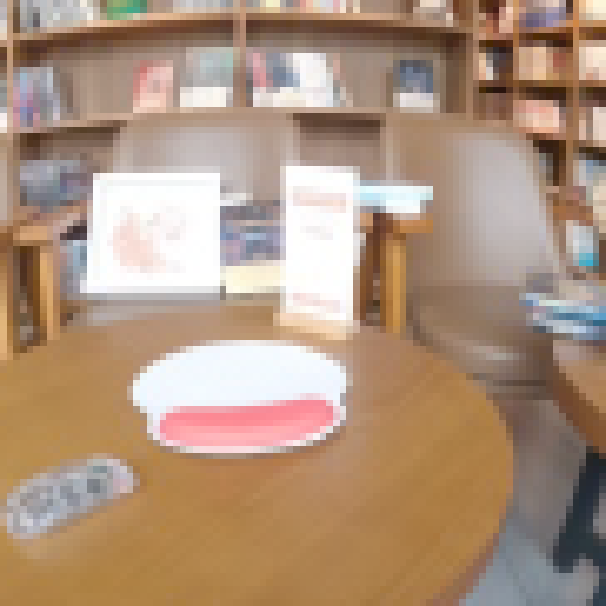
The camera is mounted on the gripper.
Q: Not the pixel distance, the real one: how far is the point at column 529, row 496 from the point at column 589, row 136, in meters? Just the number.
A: 2.505
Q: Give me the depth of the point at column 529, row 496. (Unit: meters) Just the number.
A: 1.299
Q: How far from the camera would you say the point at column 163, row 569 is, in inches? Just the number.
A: 14.4
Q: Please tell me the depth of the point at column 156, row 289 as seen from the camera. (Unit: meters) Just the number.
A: 1.241
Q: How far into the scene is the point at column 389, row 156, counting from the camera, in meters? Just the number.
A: 1.398
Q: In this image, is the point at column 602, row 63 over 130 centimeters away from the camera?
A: Yep.
